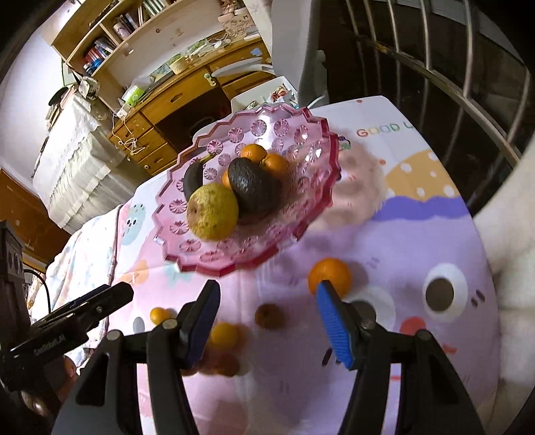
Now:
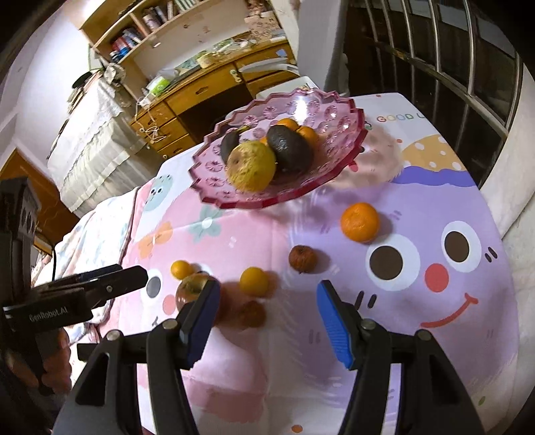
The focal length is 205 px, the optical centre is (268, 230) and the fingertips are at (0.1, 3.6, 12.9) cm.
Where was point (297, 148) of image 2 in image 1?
[261, 186]
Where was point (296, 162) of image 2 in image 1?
[260, 203]
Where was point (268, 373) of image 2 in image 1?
[247, 413]
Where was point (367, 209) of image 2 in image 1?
[337, 266]
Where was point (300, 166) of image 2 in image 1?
[266, 205]
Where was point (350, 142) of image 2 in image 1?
[322, 177]
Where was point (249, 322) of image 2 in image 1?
[224, 372]
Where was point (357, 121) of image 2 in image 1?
[330, 151]
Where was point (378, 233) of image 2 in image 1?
[350, 287]
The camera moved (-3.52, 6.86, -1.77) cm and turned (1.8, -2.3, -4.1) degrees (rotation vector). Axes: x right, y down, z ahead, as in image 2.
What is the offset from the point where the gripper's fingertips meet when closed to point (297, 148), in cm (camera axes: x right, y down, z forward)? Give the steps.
In image 1: (261, 186)
Lens distortion: too large to triangulate
Estimated depth ≈ 25.8 cm
Right of the camera ≈ 3.9 cm
Down from the camera ≈ -11.0 cm
From the fingertips = (right, down, depth) − fingertips = (3.9, -11.0, 25.8) − (0.1, 3.6, 12.9) = (3.8, -14.6, 12.9) cm
Would the fingertips close on that exact spot? no
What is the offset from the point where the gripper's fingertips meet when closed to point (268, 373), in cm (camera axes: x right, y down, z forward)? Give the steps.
In image 1: (247, 413)
Lens distortion: too large to triangulate
Estimated depth ≈ 18.5 cm
Right of the camera ≈ 0.0 cm
Down from the camera ≈ 15.7 cm
From the fingertips = (right, down, depth) − fingertips = (0.0, 15.7, 18.5) − (0.1, 3.6, 12.9) = (-0.1, 12.1, 5.6) cm
Would the fingertips close on that exact spot? no
